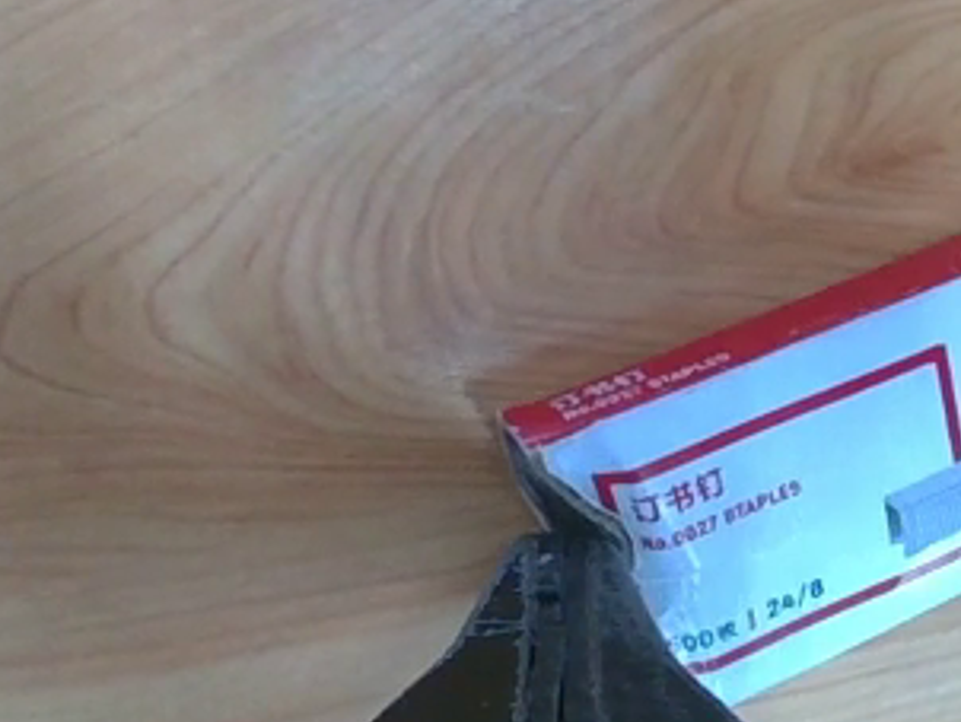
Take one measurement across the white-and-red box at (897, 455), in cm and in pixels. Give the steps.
Actual size: about 3.9 cm
Opposite edges: (831, 287), (952, 595)
Size in the image = sqrt((952 - 831)^2 + (595 - 287)^2) = 331 px
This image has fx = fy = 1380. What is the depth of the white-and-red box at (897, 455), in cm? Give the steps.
Depth = focal length * actual size / size in the image = 1380 * 3.9 / 331 = 16.3 cm
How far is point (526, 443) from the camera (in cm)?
14.1
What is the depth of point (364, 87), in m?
0.130
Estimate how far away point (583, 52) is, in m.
0.137
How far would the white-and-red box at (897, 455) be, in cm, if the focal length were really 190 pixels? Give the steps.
Depth = focal length * actual size / size in the image = 190 * 3.9 / 331 = 2.2 cm
